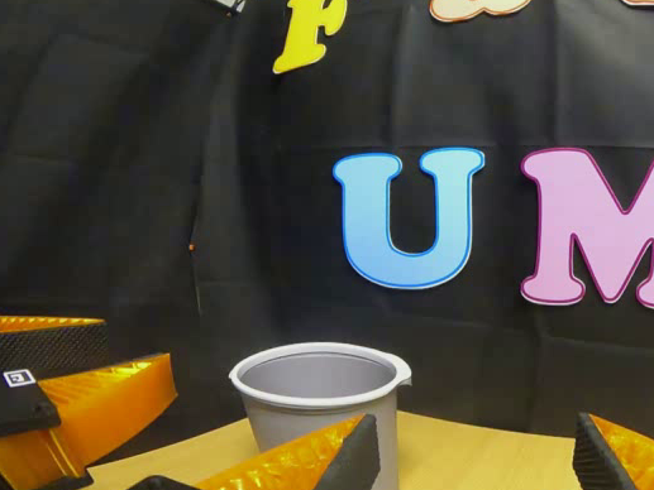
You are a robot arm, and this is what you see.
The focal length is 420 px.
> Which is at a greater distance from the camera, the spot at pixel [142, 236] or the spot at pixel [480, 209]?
The spot at pixel [142, 236].
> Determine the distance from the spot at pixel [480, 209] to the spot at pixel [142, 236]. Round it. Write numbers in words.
Eighty-two centimetres.
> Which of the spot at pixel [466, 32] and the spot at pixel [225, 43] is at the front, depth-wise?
The spot at pixel [466, 32].
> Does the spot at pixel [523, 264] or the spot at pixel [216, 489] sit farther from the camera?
The spot at pixel [523, 264].
